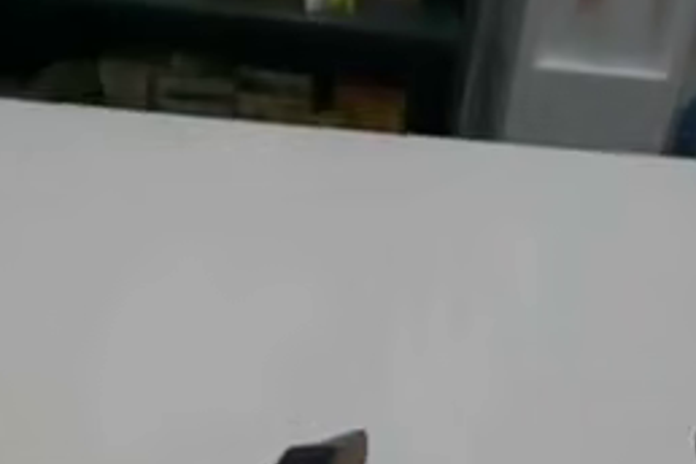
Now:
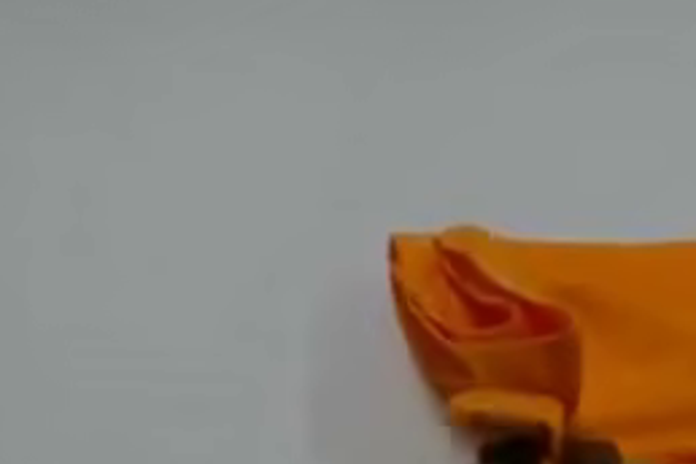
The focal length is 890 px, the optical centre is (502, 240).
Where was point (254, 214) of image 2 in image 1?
out of view
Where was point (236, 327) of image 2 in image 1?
out of view
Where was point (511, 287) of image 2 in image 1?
out of view
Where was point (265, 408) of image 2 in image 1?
out of view
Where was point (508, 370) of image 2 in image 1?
out of view
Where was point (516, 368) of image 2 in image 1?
out of view
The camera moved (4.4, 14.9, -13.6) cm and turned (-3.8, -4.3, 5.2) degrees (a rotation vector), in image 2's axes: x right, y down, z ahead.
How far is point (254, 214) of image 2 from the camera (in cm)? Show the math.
Same point in image 1: out of view, so can't triangulate
Estimated depth ≈ 30.9 cm
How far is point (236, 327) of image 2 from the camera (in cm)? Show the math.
Same point in image 1: out of view, so can't triangulate
Estimated depth ≈ 26.3 cm
